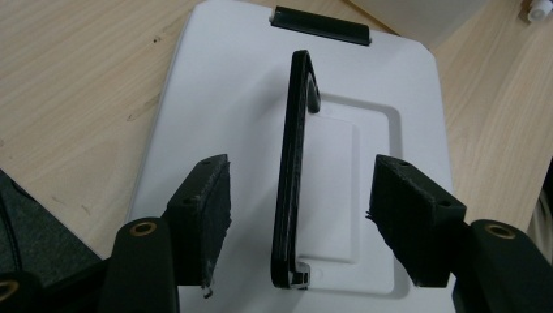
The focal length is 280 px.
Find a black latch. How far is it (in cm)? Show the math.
Position in the image: (320, 24)
Edge pixels: (272, 15), (369, 36)
Size in the image = √((369 - 272)² + (36 - 15)²) = 99 px
Actual size ≈ 6.9 cm
Depth = focal length · actual size / size in the image = 280 · 6.9 / 99 = 19.5 cm
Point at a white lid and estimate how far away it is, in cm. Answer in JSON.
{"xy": [223, 98], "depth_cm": 16.7}
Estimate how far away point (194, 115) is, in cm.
16.1
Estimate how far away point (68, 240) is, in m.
0.71
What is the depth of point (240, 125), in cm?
16.3
